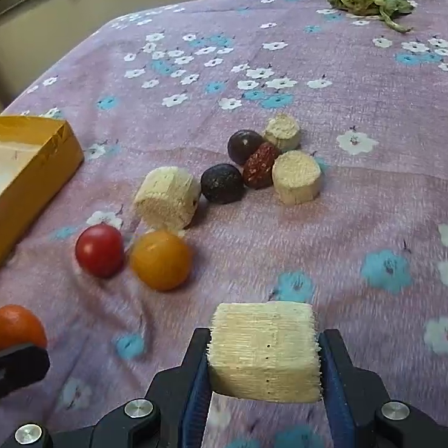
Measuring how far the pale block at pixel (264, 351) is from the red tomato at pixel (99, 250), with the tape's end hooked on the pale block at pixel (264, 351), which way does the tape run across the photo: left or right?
Left

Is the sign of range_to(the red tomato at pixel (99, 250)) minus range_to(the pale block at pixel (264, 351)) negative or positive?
Positive

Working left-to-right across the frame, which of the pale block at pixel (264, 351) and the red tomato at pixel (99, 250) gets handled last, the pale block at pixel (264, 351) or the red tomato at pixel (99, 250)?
The pale block

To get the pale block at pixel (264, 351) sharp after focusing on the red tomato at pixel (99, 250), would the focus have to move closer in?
Yes

